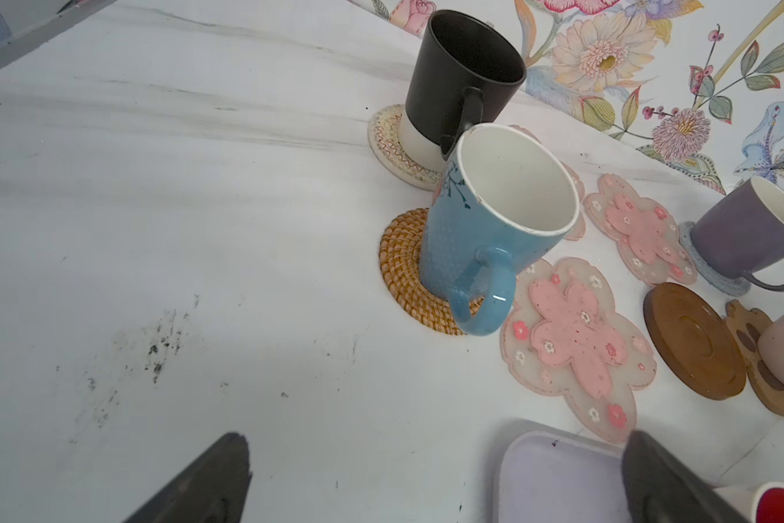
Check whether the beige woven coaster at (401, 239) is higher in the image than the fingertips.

yes

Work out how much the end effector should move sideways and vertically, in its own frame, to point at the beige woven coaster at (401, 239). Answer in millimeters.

left by 24 mm / down by 51 mm

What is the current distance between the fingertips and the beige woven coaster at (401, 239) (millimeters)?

about 218 mm

